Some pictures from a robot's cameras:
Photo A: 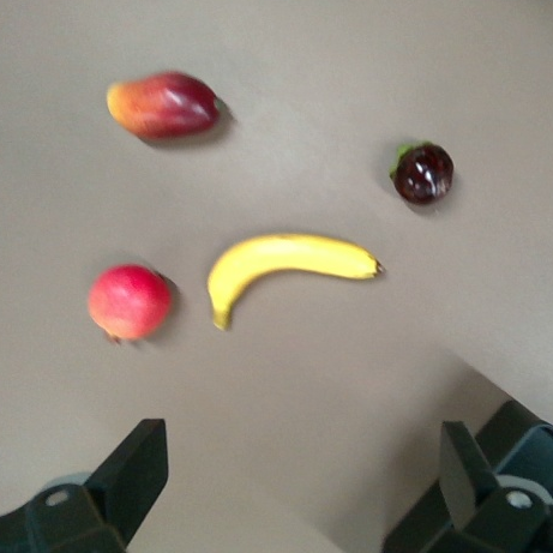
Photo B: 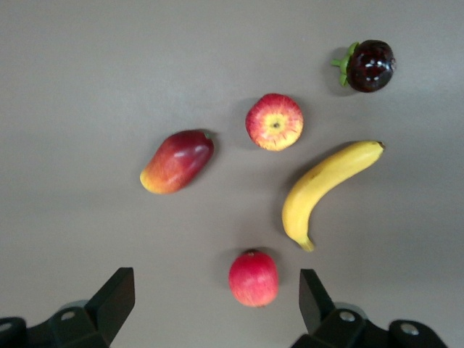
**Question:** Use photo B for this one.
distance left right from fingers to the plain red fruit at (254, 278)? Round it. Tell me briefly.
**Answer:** 0.04 m to the right, approximately.

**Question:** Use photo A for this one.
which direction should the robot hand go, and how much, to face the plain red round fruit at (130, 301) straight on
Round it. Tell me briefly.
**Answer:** Shift it 0.20 m to the left and 0.00 m up.

